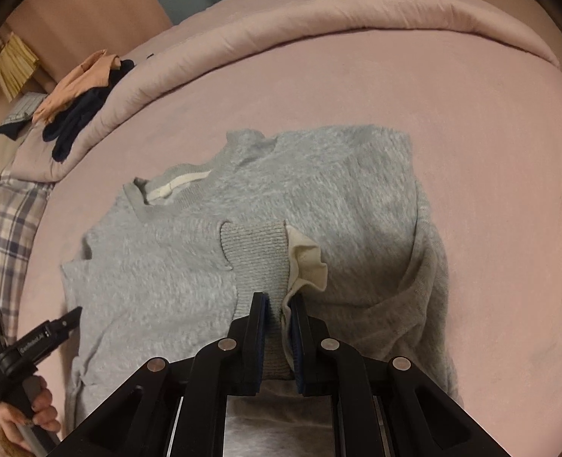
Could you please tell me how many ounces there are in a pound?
16 ounces.
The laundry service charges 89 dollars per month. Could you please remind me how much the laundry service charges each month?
89 dollars.
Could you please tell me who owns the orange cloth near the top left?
Sorry, I can't tell from the photo.
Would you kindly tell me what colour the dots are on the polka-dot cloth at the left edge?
That cloth is checked, not polka-dot.
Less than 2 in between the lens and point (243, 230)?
No
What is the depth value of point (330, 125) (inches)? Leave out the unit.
7.1
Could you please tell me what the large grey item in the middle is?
It is a grey sweatshirt.
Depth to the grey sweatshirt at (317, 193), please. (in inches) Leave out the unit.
5.5
